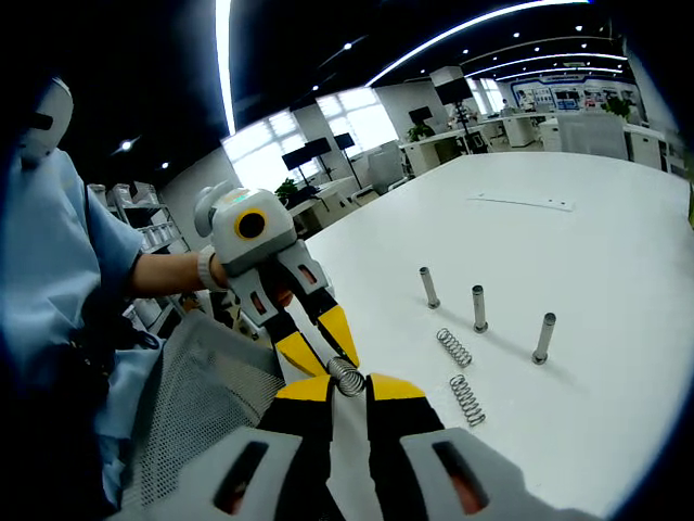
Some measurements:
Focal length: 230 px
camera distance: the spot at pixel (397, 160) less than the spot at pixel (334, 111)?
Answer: yes
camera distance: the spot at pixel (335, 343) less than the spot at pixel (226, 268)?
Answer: yes
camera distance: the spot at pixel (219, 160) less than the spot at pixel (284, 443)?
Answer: no
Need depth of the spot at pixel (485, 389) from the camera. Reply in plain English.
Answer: Seen from the camera, the spot at pixel (485, 389) lies at a depth of 16.6 cm.
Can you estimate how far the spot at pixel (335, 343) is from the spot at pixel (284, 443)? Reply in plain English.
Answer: distance from the spot at pixel (284, 443) to the spot at pixel (335, 343) is roughly 11.3 cm
